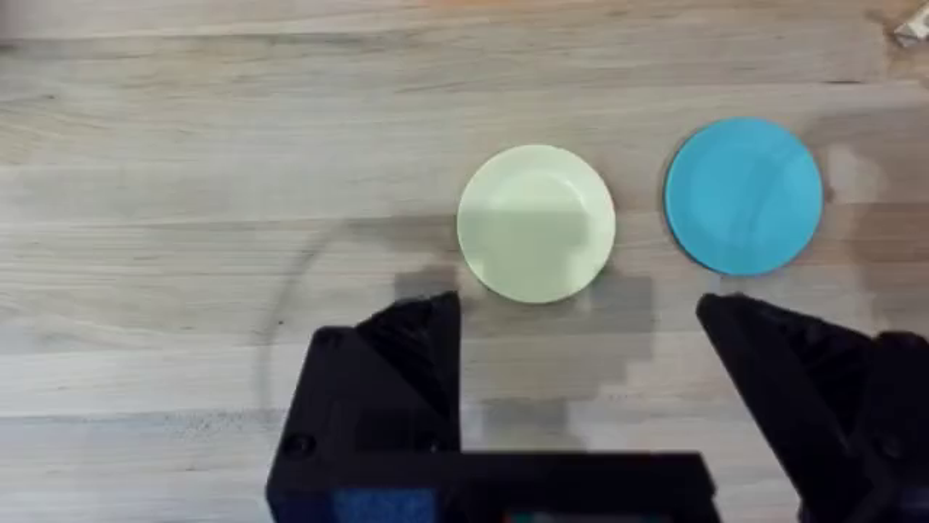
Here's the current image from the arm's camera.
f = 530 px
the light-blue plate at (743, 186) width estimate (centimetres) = 11.5
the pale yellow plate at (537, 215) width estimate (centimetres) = 11.4
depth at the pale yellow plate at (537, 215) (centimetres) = 38.9
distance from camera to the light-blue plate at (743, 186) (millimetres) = 389
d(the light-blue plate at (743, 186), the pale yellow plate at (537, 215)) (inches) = 6.0
